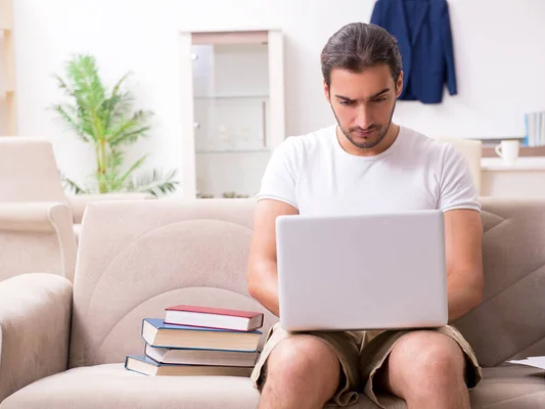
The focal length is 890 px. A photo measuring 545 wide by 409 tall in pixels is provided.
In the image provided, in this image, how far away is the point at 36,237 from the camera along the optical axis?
4.40m

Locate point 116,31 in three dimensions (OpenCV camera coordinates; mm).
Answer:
(-1149, -1273, 6548)

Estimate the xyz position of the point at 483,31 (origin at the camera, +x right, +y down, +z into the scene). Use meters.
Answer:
(1.52, -1.25, 6.47)

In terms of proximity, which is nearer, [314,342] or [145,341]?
[314,342]

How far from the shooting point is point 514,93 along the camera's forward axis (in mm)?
6481

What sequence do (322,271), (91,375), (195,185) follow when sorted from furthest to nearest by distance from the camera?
(195,185), (91,375), (322,271)

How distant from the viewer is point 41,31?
658cm

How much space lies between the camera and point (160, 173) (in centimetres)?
658

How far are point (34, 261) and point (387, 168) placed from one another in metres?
2.71

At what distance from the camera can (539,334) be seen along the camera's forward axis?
225 centimetres

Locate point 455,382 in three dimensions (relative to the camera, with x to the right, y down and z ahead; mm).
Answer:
(345, 336, 1688)

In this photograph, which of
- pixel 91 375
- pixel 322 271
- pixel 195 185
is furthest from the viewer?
pixel 195 185

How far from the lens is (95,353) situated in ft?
7.67

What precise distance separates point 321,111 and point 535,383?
4.75 metres

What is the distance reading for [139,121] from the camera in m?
6.53

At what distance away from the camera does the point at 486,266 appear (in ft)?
7.50

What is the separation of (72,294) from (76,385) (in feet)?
1.54

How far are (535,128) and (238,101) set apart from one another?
2087 millimetres

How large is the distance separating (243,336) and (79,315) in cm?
53

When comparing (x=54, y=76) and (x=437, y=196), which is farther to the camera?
(x=54, y=76)

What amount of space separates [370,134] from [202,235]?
1.82 ft

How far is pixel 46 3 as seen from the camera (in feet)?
21.5

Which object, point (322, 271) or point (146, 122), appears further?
point (146, 122)
